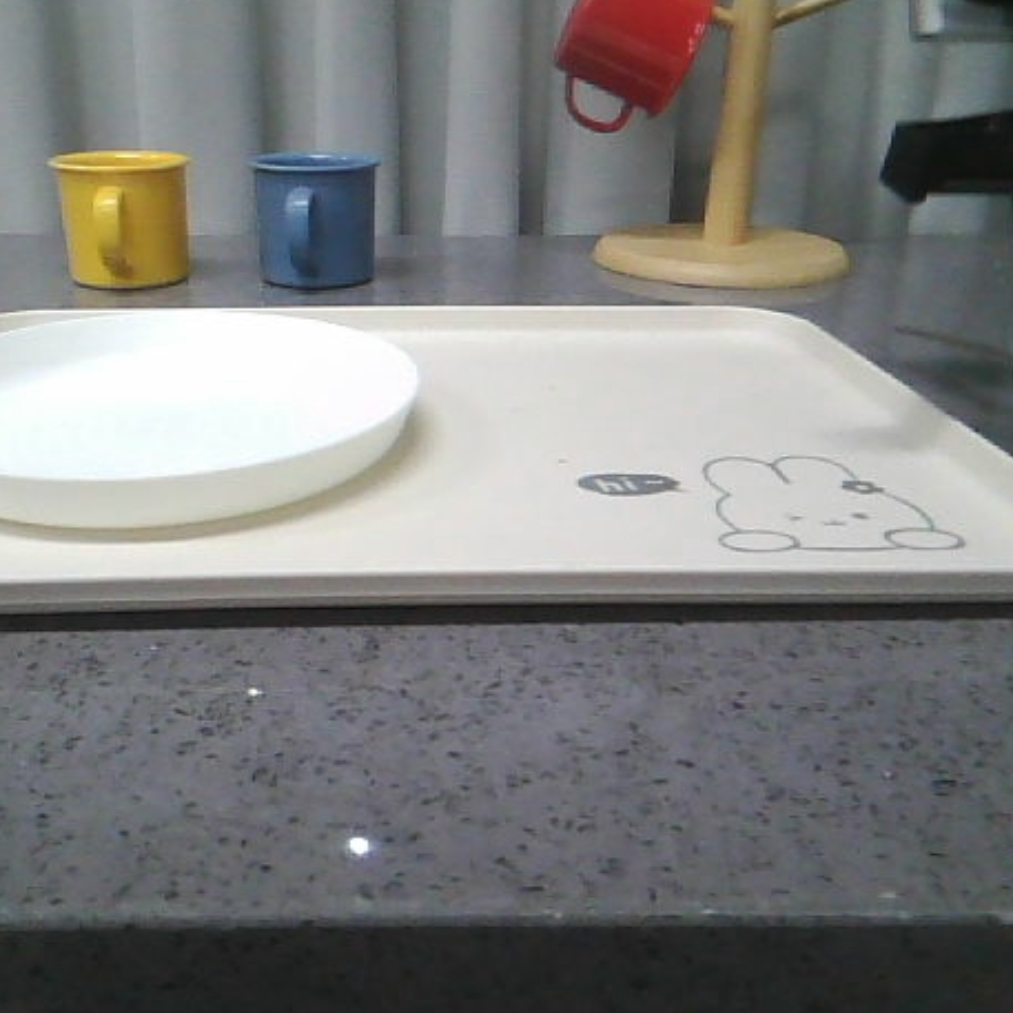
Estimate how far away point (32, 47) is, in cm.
73.8
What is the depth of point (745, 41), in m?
0.626
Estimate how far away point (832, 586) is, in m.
0.269
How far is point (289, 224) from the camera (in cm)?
59.5
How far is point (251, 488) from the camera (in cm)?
31.1
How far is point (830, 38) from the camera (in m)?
0.775
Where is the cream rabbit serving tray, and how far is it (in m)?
(898, 488), 0.346 m
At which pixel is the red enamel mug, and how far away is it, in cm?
(635, 45), 60.9 cm
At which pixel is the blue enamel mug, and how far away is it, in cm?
(313, 205), 58.7 cm
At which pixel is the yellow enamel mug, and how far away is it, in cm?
(123, 209), 58.6 cm
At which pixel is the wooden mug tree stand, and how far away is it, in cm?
(725, 249), 66.5 cm
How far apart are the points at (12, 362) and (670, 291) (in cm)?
37.3
